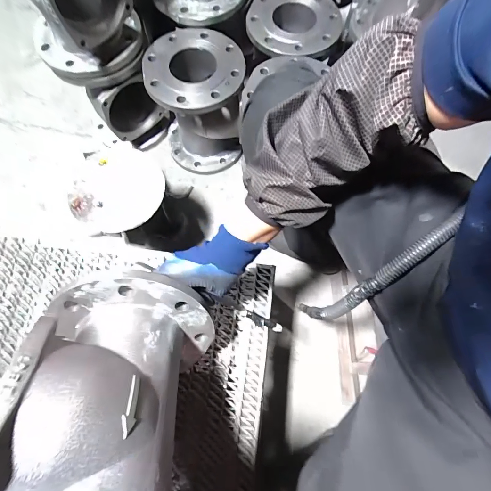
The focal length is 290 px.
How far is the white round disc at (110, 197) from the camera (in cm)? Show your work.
Opposite edges: (67, 192), (165, 192)
Physical size: about 17.8 cm
Apparent size = 165 - 67 = 98 px
Distance from the camera = focal length * physical size / apparent size = 290 * 17.8 / 98 = 52.7 cm
